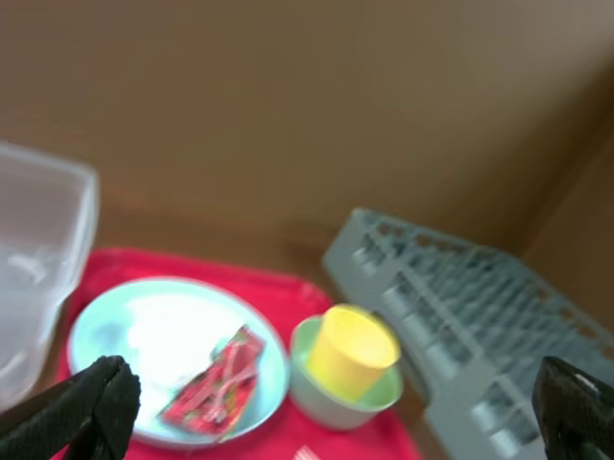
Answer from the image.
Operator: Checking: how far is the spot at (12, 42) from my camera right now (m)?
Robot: About 0.478 m
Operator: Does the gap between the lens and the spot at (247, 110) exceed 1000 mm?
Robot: No
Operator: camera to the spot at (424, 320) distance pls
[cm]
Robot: About 51.1 cm
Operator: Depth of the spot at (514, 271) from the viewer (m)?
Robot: About 0.851 m
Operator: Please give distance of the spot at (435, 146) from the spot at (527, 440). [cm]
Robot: About 52.4 cm
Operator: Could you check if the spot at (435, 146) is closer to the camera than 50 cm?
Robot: No
